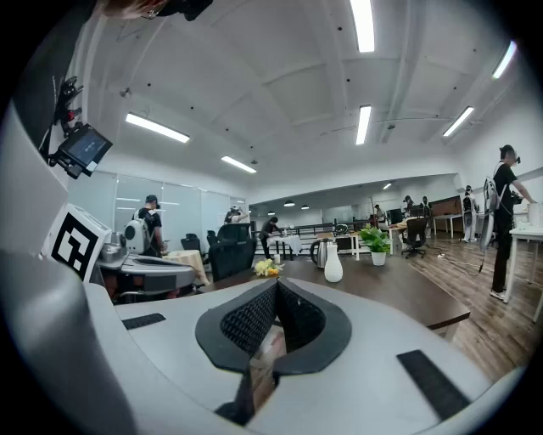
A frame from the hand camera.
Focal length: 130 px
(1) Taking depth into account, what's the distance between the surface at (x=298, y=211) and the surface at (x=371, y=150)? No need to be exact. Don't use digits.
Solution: Three hundred eighty-six centimetres.
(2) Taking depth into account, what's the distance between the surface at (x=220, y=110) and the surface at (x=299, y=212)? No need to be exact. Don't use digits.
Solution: Four hundred ninety-two centimetres.
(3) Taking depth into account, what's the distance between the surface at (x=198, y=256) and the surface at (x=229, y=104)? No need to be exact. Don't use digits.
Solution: Three hundred twenty-one centimetres.
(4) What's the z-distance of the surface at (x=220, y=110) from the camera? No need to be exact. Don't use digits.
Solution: Two hundred twenty-seven centimetres.
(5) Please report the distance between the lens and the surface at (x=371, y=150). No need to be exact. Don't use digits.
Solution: Three hundred sixteen centimetres.
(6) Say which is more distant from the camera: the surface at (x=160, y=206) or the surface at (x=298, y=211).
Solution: The surface at (x=298, y=211).
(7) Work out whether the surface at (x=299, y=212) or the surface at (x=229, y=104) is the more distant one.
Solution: The surface at (x=299, y=212).
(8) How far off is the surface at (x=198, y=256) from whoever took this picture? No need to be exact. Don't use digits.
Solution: Two hundred twenty-one centimetres.
